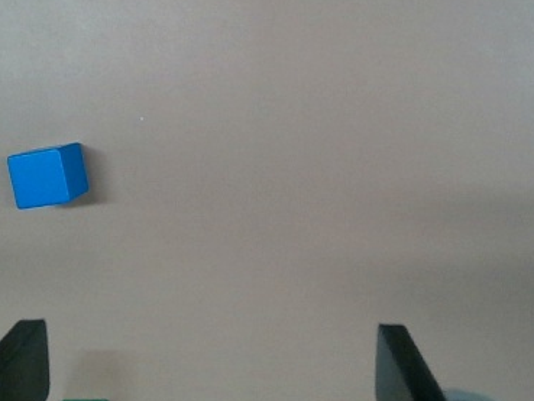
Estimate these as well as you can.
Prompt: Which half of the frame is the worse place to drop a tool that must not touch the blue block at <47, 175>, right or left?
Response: Left

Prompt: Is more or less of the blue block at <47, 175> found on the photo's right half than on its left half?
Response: Less

